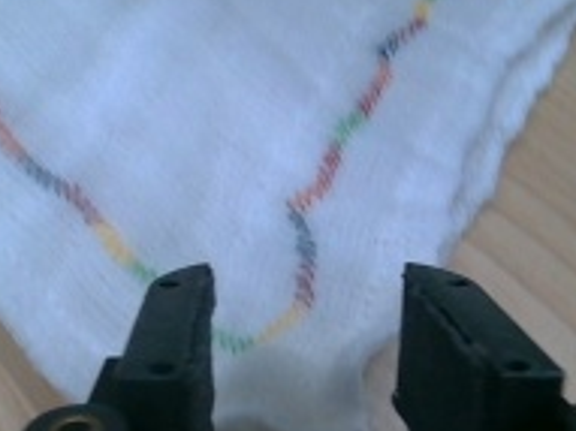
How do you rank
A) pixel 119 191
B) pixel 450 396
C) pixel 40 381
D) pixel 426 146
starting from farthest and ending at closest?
pixel 426 146
pixel 119 191
pixel 40 381
pixel 450 396

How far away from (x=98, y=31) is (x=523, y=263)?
12.4 centimetres

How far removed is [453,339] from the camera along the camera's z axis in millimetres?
79

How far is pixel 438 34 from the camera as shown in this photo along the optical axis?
0.195 m

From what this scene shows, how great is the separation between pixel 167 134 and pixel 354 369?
0.074 m

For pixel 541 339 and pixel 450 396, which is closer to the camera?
pixel 450 396

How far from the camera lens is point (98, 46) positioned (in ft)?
0.556

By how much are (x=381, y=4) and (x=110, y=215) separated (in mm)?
101

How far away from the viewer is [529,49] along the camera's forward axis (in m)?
0.208

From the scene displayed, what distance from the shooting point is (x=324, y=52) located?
181mm

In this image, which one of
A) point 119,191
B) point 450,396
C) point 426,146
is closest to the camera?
point 450,396

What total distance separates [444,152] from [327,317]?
0.205ft

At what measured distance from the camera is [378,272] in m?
0.148

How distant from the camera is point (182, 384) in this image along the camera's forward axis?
2.73 inches

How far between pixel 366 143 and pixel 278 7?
0.047 meters

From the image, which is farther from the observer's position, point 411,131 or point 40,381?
point 411,131

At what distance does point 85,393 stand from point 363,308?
0.196 ft

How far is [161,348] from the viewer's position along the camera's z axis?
76mm

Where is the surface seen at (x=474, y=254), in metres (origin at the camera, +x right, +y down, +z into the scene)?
(0.046, 0.010, 0.165)

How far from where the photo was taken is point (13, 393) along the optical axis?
12.7 cm

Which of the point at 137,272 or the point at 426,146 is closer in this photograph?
the point at 137,272

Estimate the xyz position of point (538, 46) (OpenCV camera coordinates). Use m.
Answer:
(0.076, -0.051, 0.210)

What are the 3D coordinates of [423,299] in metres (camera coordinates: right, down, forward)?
(0.018, 0.012, 0.090)
